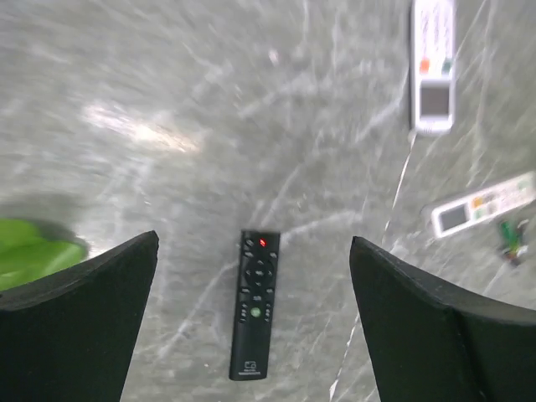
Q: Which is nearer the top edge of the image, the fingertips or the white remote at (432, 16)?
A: The white remote at (432, 16) is closer to the top edge than the fingertips.
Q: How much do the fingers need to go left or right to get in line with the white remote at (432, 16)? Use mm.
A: About 175 mm to the right, I think.
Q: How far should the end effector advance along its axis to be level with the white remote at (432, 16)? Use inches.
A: Approximately 11.3 in.
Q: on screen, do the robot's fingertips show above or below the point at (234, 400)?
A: The robot's fingertips appear above the point at (234, 400) in the image.
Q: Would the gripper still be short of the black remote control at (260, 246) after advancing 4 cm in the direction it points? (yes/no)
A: yes
